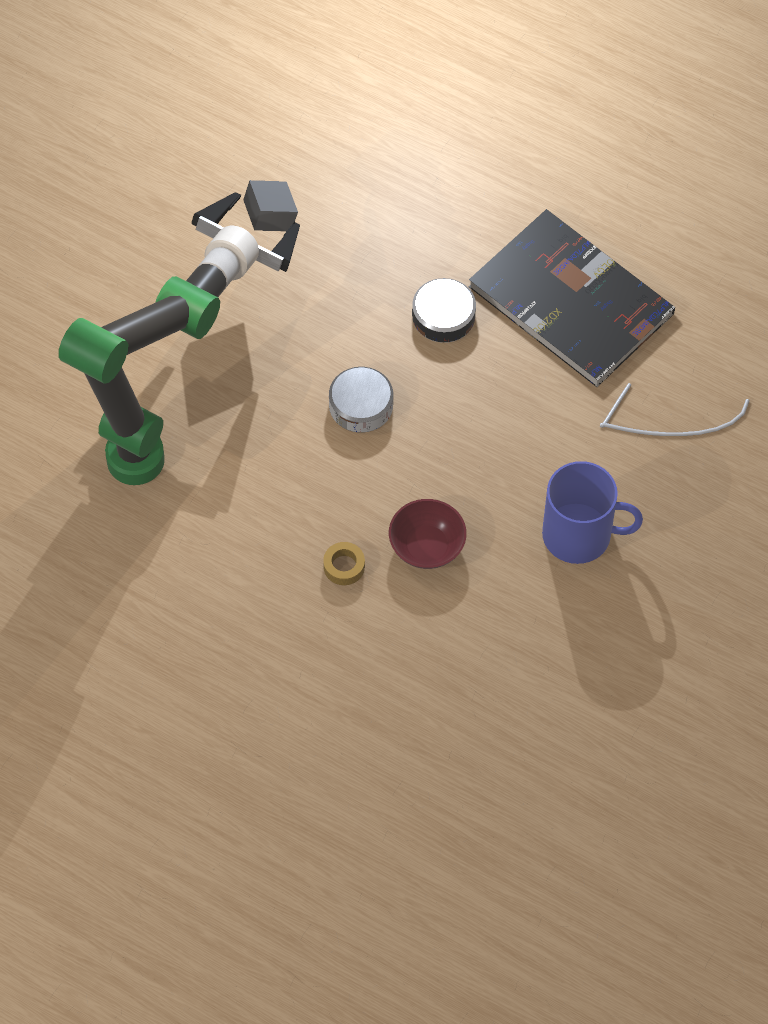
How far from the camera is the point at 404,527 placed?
3.673 m

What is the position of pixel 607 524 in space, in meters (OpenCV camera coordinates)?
(0.282, 0.016, 3.599)

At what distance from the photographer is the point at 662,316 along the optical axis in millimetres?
3818

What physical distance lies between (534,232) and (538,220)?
0.067 ft

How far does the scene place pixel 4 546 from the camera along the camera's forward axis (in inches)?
144.44

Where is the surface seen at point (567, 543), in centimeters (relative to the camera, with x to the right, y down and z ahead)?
(23.3, 4.0, 361.9)

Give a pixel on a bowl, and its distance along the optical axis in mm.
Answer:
(427,533), 3677 mm

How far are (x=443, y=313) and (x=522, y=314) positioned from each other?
108 millimetres

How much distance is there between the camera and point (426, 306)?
380.4 centimetres

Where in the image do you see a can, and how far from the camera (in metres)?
(444,310), 3.801 metres

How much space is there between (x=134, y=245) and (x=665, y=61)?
80.4 cm

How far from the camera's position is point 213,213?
3.676 metres

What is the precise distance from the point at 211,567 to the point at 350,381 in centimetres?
31.4

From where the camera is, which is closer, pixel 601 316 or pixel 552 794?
pixel 552 794

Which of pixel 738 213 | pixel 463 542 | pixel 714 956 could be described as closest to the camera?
pixel 714 956

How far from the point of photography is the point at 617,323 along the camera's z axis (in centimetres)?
381.2

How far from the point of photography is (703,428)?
3.758 meters

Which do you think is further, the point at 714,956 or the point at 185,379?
the point at 185,379

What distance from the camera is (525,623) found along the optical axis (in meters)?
3.621
